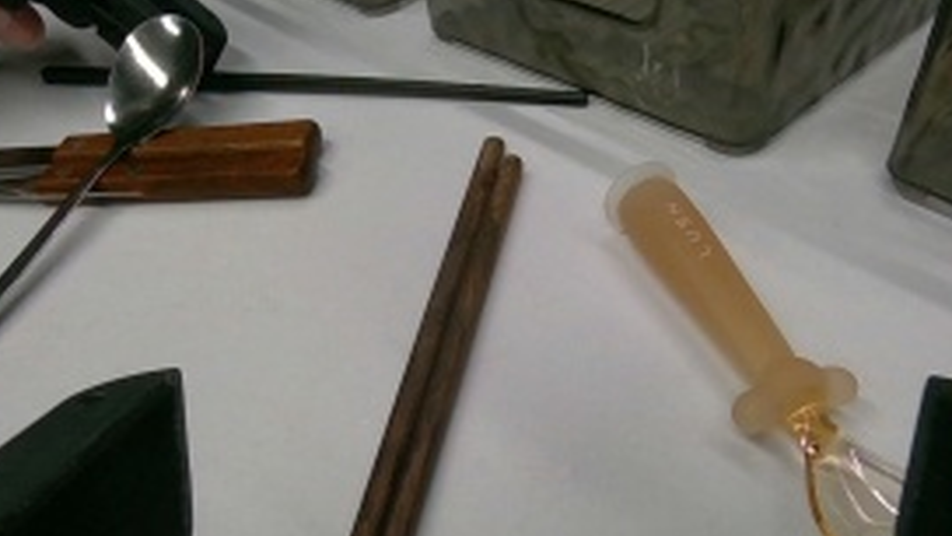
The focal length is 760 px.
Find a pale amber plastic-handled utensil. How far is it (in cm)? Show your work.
Location: (796, 390)
Endpoints: (740, 430), (820, 368)
Size in pixels = √((820 − 740)² + (430 − 368)²) = 101 px
Real size ≈ 2.1 cm
Distance from the camera = focal length × real size / size in pixels = 760 × 2.1 / 101 = 15.8 cm
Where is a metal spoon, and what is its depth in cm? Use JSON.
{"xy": [159, 64], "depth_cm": 26.5}
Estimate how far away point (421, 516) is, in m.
0.159
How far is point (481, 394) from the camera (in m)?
0.178
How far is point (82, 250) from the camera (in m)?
0.241
